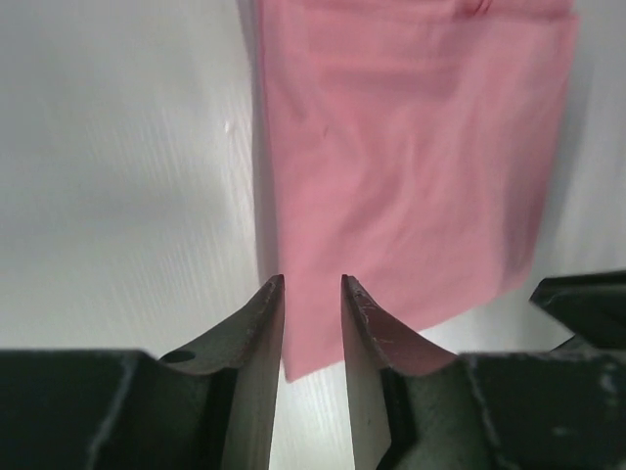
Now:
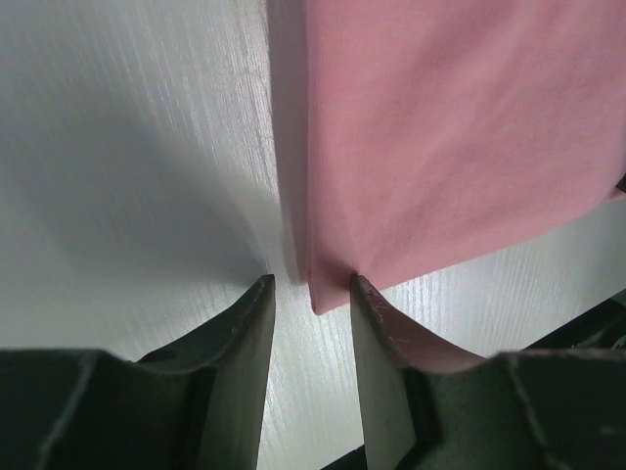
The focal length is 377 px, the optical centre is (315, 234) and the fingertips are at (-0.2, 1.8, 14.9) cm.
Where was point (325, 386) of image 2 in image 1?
[310, 448]
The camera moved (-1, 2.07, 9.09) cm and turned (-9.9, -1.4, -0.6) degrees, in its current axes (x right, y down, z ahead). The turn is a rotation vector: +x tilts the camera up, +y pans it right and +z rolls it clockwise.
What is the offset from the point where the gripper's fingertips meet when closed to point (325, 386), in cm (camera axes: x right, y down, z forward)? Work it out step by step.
Match in image 1: (310, 448)
Lens distortion: too large to triangulate
Depth by eye ≈ 19.2 cm
Right of the camera = (x − centre x) × depth ÷ focal length = (325 − 315) × 19.2 ÷ 377 = 0.5 cm
Down from the camera = (y − centre y) × depth ÷ focal length = (386 − 234) × 19.2 ÷ 377 = 7.7 cm
Offset = (right, down, depth) − fingertips = (0.5, 7.7, 19.2) − (-0.2, 1.8, 14.9) = (0.7, 5.9, 4.3) cm
Between the fingers? no
